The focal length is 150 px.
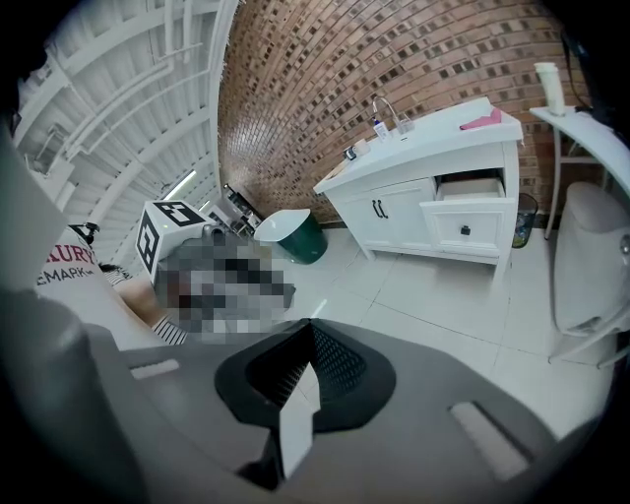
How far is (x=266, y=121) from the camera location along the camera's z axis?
1.371 meters

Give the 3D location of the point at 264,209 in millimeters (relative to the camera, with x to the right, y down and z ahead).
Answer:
(-1274, -977, 3533)

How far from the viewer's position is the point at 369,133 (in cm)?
91.5

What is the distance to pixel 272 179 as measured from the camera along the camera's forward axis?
89.46 inches

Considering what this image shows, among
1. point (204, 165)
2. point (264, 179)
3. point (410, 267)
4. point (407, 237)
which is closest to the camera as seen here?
point (407, 237)

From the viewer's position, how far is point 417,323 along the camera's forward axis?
70.0 centimetres

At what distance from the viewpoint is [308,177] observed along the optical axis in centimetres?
172.8

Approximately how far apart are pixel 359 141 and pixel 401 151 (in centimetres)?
62.6

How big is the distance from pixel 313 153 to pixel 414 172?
1177 mm

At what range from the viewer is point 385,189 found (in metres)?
0.697

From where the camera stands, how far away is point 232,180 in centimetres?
351.4

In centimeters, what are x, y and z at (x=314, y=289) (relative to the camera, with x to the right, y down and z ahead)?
(-0.9, 42.4, 147.7)

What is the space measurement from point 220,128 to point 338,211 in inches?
110.10

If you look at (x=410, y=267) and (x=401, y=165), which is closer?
(x=401, y=165)

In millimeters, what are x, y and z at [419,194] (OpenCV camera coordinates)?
(484, -250, 583)

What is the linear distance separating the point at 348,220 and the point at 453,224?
72.4 centimetres

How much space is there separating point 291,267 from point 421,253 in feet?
5.432

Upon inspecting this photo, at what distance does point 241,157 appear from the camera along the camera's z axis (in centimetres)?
231.4

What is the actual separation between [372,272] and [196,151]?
466.8 centimetres

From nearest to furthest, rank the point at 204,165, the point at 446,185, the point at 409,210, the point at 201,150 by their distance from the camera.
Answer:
the point at 446,185 < the point at 409,210 < the point at 201,150 < the point at 204,165

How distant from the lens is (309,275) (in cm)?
170.8

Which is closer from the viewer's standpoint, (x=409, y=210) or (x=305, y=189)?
(x=409, y=210)

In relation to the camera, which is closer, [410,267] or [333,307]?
[410,267]
